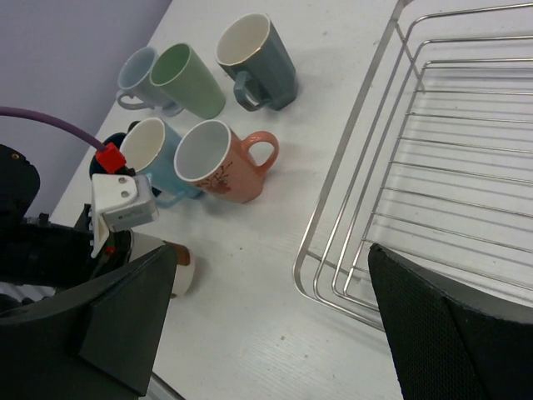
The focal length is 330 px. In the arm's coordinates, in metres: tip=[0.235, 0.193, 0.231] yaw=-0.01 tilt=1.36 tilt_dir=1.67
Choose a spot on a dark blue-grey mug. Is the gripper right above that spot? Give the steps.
Dark blue-grey mug: at (258, 59)
Going straight down, the gripper lands at: (376, 309)
Error right in the image ≈ -0.076 m
Error up in the image ≈ 0.277 m
Image right, in the arm's axes = (cos(yaw), sin(yaw)) = (cos(-0.01), sin(-0.01)) = (1.000, -0.010)
Image up, in the arm's axes = (-sin(yaw), cos(yaw)) = (0.010, 1.000)
Move = error right * image right + error up * image up = -0.076 * (1.000, -0.010) + 0.277 * (0.010, 1.000) = (-0.073, 0.278) m
Goal = tip + move = (0.235, 0.193) + (-0.073, 0.278) = (0.162, 0.471) m
Length of the move = sqrt((-0.073)^2 + 0.278^2) = 0.287 m
Lined up (within 0.02 m)? 0.287 >= 0.02, so no
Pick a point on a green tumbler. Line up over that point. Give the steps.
Green tumbler: at (187, 79)
Going straight down, the gripper lands at: (376, 309)
Error right in the image ≈ -0.199 m
Error up in the image ≈ 0.316 m
Image right, in the arm's axes = (cos(yaw), sin(yaw)) = (cos(-0.01), sin(-0.01)) = (1.000, -0.010)
Image up, in the arm's axes = (-sin(yaw), cos(yaw)) = (0.010, 1.000)
Move = error right * image right + error up * image up = -0.199 * (1.000, -0.010) + 0.316 * (0.010, 1.000) = (-0.196, 0.318) m
Goal = tip + move = (0.235, 0.193) + (-0.196, 0.318) = (0.039, 0.511) m
Length of the move = sqrt((-0.196)^2 + 0.318^2) = 0.374 m
Lined up to begin with (within 0.02 m)? 0.374 >= 0.02, so no
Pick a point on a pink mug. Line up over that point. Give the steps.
Pink mug: at (221, 162)
Going straight down, the gripper lands at: (376, 309)
Error right in the image ≈ -0.121 m
Error up in the image ≈ 0.146 m
Image right, in the arm's axes = (cos(yaw), sin(yaw)) = (cos(-0.01), sin(-0.01)) = (1.000, -0.010)
Image up, in the arm's axes = (-sin(yaw), cos(yaw)) = (0.010, 1.000)
Move = error right * image right + error up * image up = -0.121 * (1.000, -0.010) + 0.146 * (0.010, 1.000) = (-0.120, 0.147) m
Goal = tip + move = (0.235, 0.193) + (-0.120, 0.147) = (0.115, 0.340) m
Length of the move = sqrt((-0.120)^2 + 0.147^2) = 0.190 m
Lined up to begin with (within 0.02 m)? 0.190 >= 0.02, so no
